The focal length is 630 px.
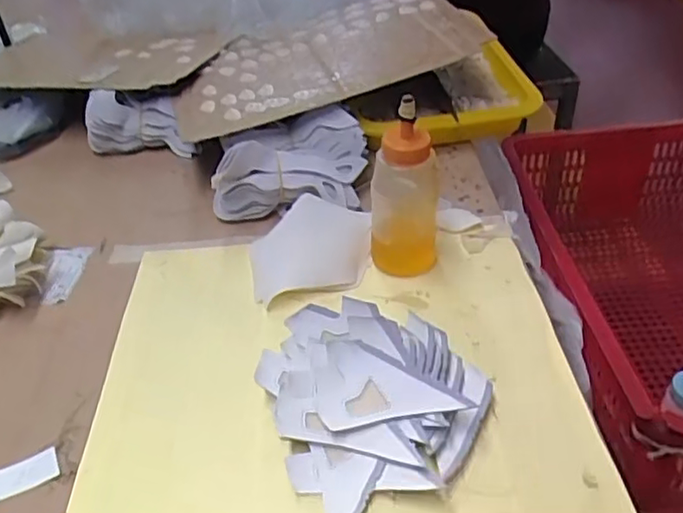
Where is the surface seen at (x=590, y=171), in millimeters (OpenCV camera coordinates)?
(447, -153, 1164)

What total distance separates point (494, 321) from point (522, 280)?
5.3 centimetres

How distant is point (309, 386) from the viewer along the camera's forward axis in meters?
0.385

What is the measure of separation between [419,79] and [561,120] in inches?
41.32

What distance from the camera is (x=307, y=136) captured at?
60.5cm

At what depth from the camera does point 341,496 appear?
357 millimetres

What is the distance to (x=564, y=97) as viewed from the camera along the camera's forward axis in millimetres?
1488

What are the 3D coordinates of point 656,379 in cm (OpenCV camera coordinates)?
(45.1, 17.6, 93.5)

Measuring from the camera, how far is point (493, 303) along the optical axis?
0.479 m

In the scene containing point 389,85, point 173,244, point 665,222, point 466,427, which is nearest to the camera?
point 466,427

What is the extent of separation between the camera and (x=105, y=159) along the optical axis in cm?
66.5

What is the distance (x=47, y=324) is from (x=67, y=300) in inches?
1.01

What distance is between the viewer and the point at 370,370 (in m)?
0.388

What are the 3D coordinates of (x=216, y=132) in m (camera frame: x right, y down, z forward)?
(-0.116, -0.116, 0.583)

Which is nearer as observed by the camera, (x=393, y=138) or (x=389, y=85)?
(x=393, y=138)

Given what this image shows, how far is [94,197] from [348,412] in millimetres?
377

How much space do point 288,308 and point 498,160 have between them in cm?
40.4

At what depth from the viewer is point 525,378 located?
42.3 centimetres

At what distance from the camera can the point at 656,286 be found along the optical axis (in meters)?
1.067

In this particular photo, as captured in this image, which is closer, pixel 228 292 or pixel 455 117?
pixel 228 292

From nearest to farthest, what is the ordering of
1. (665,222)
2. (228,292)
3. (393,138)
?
(393,138) → (228,292) → (665,222)

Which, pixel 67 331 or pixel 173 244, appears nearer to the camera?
pixel 67 331

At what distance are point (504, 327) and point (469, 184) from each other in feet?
0.613
